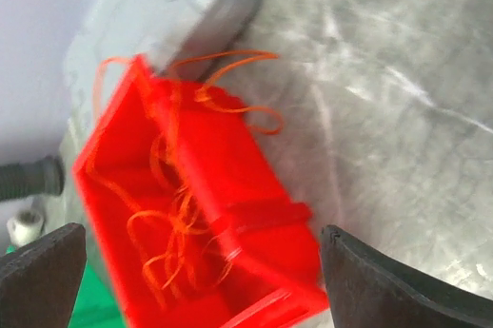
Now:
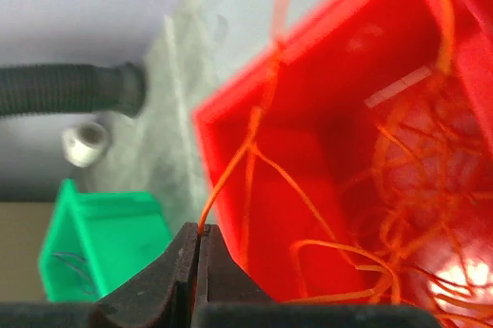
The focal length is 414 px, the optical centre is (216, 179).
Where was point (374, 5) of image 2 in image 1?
[131, 95]
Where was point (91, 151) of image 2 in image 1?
[30, 230]
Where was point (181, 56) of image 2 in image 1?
[82, 143]
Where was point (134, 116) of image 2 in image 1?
[59, 195]
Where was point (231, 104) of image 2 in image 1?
[85, 161]
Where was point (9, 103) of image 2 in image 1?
out of view
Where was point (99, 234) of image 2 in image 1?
hidden
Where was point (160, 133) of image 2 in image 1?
[78, 202]
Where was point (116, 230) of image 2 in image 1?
hidden
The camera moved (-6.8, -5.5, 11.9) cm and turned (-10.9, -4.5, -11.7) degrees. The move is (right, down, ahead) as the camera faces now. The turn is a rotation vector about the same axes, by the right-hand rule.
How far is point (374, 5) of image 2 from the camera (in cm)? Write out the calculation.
In image 1: (131, 95)
Lens distortion: small
Corrected for the turn = (131, 95) rotated by (10.9, 4.5, 11.7) degrees = (188, -3)
Disparity in x = 188 − 374 = -186 px
Pixels from centre = 188 − 216 = -28 px
Depth = (focal length × move right − pixels from centre × move ahead) / disparity = (414 × (-6.8) − (-28) × 11.9) / (-186) = (-2815.2 − (-333.2)) / (-186) = -2482 / (-186) = 13.3 cm
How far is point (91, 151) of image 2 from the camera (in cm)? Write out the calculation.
In image 1: (30, 230)
Lens distortion: small
Corrected for the turn = (30, 230) rotated by (10.9, 4.5, 11.7) degrees = (69, 117)
Disparity in y = 117 − 151 = -34 px
Pixels from centre = 117 − 179 = -62 px
Depth = (focal length × move down − pixels from centre × move ahead) / disparity = (414 × (-5.5) − (-62) × 11.9) / (-34) = (-2277 − (-737.8)) / (-34) = -1539.2 / (-34) = 45.3 cm
